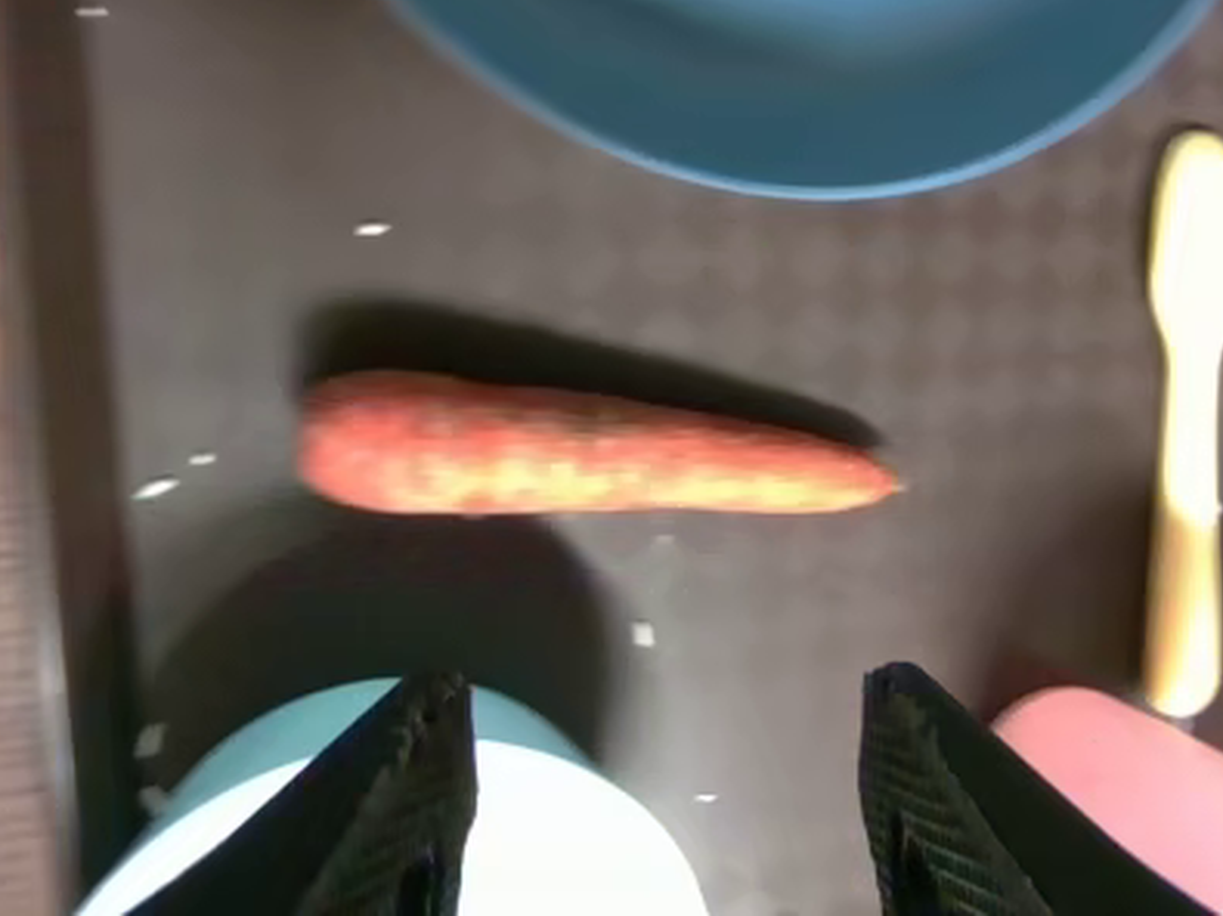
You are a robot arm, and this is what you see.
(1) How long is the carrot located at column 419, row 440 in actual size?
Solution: About 0.111 m
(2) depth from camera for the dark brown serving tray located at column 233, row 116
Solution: About 0.188 m
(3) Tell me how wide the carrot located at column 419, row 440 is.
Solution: About 0.022 m
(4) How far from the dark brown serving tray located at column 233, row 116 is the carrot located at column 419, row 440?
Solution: About 0.071 m
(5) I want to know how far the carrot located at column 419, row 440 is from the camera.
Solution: About 0.184 m
